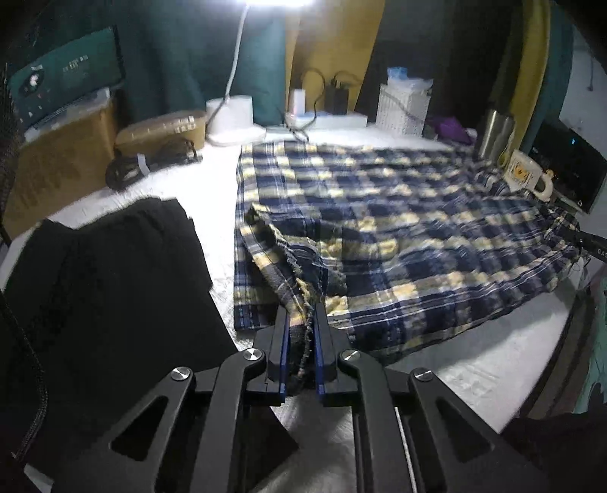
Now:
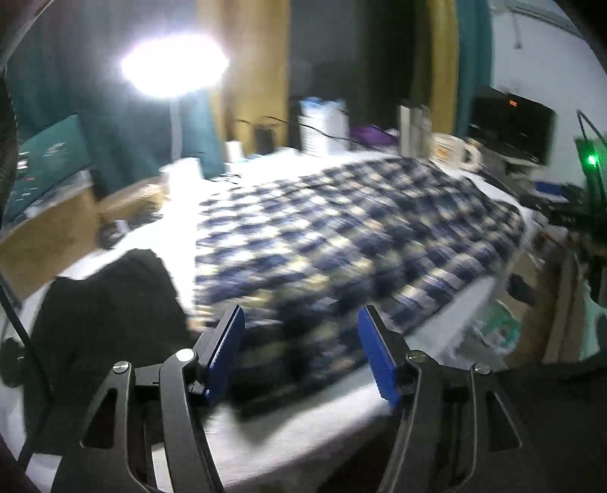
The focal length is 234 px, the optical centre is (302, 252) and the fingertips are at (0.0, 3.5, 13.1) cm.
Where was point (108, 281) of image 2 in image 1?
[106, 237]
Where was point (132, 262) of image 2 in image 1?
[141, 216]
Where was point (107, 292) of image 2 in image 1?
[103, 251]
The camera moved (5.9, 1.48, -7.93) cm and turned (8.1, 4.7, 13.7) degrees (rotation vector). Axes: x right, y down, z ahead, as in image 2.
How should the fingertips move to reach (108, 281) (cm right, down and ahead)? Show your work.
In image 1: (106, 237)
Lens distortion: large, but it has little effect on this depth
Without the rotation = (106, 237) rotated by (-8.1, -4.7, -13.7) degrees = (74, 324)
Parallax in y = 324 - 281 = 43 px
Pixels from centre = 324 - 252 = 72 px
Depth = (focal length * move down - pixels from centre * move ahead) / parallax = (234 * 1.48 - 72 * (-7.93)) / 43 = (346.32 - (-570.96)) / 43 = 917.28 / 43 = 21.3 cm
Right of the camera ≈ -24.0 cm
Down from the camera ≈ 3.6 cm
Offset = (right, down, depth) - fingertips = (-24.0, 3.6, 21.3) - (0.0, 3.5, 13.1) = (-24.0, 0.1, 8.2) cm
Between the fingers? no
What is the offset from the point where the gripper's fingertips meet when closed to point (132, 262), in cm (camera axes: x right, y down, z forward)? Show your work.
In image 1: (141, 216)
Lens distortion: too large to triangulate
Estimated depth ≈ 24.1 cm
Right of the camera ≈ -21.7 cm
Down from the camera ≈ 1.3 cm
Offset = (right, down, depth) - fingertips = (-21.7, 1.3, 24.1) - (0.0, 3.5, 13.1) = (-21.7, -2.2, 11.0) cm
Between the fingers? no
